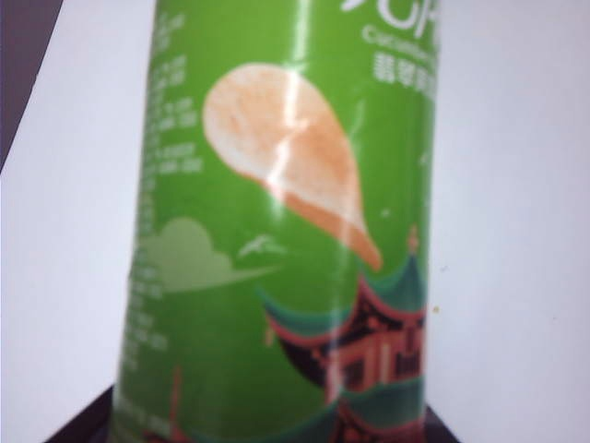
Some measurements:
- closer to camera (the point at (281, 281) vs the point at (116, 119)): point at (281, 281)
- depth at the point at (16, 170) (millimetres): 251
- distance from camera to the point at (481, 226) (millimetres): 226
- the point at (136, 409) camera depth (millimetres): 60
